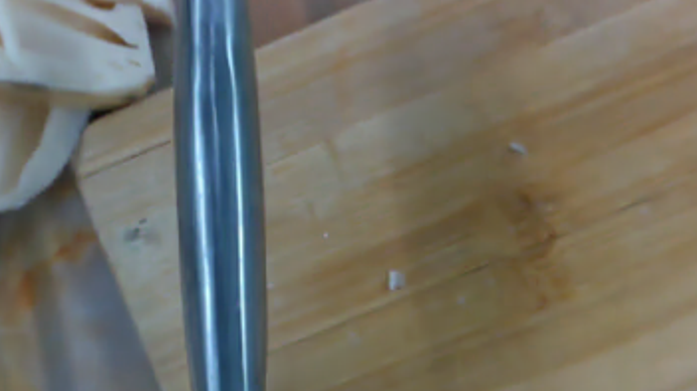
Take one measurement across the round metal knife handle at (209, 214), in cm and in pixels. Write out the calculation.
Actual size: about 1.5 cm
Endpoints: (179, 216), (263, 213)
Size in pixels = sqrt((263 - 179)^2 + (216 - 213)^2) = 84 px
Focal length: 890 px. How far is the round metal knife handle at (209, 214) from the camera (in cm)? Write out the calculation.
Distance from the camera = focal length * actual size / size in pixels = 890 * 1.5 / 84 = 15.9 cm
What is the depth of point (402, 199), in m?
0.30
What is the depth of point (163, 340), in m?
0.31
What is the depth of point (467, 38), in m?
0.31
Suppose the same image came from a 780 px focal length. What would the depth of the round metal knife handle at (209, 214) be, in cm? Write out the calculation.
Distance from the camera = focal length * actual size / size in pixels = 780 * 1.5 / 84 = 13.9 cm
